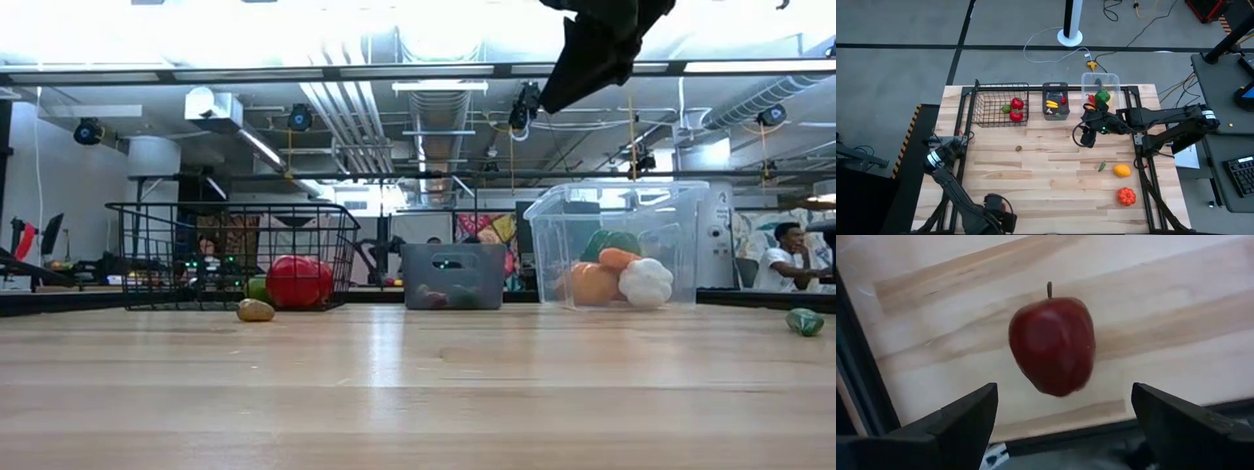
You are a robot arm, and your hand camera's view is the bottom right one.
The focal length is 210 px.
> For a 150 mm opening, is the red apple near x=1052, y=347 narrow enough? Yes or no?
yes
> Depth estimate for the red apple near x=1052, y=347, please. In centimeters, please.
13.9
